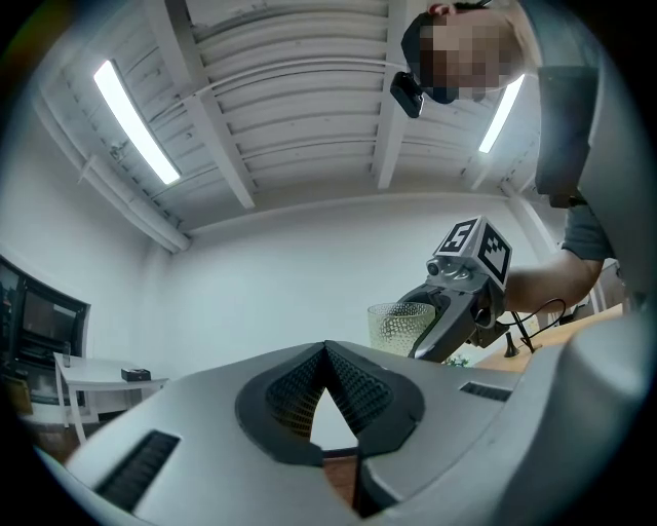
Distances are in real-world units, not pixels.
Going straight from the spot at pixel [286, 191] to the spot at pixel [455, 193] covers 2.17 metres.
The spot at pixel [248, 199] and the spot at pixel [353, 264] sit about 1.27 metres from each other.
A string stretched from the spot at pixel [391, 182] to the spot at pixel [413, 194] would measure 0.30 metres.
The estimated depth of the spot at pixel [353, 264] from the camera is 1.45 metres.
In the depth comparison of the spot at pixel [248, 199] and the spot at pixel [286, 191], the closer one is the spot at pixel [248, 199].
